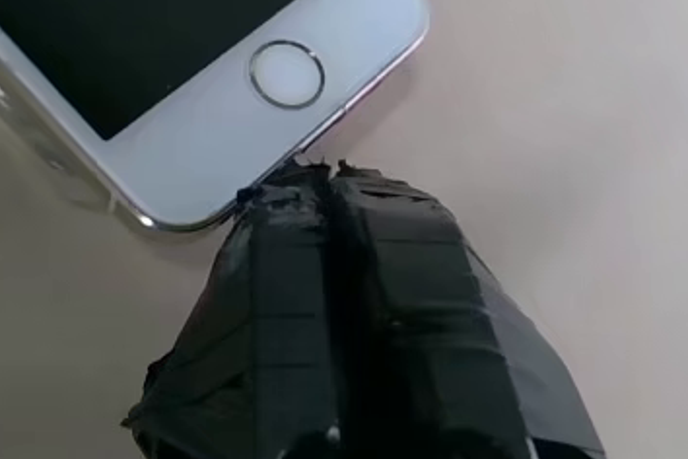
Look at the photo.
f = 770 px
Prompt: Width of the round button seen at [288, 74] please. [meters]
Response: 0.011 meters.

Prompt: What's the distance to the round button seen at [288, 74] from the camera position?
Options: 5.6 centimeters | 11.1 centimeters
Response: 11.1 centimeters

